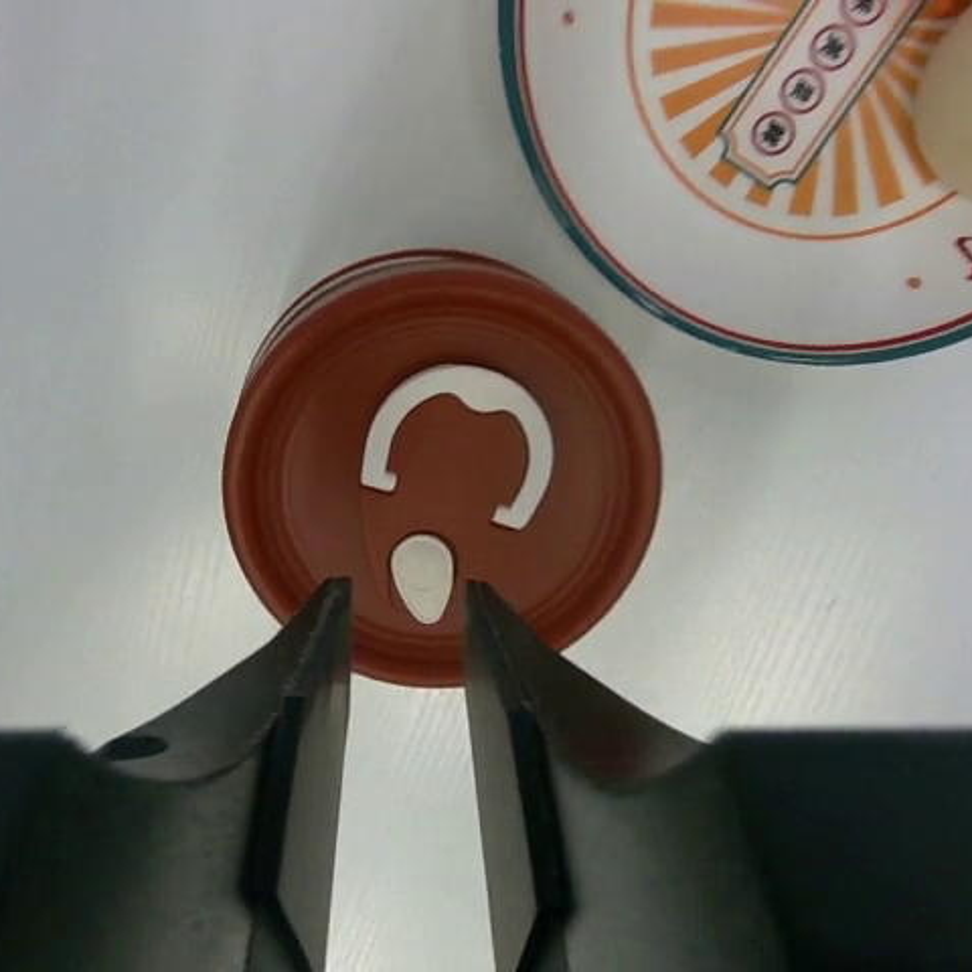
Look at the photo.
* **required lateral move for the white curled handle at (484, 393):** Right.
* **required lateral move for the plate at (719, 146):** Right.
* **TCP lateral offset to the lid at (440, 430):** 0.008 m right.
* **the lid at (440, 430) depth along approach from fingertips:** 0.061 m.
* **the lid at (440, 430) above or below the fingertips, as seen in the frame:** Above.
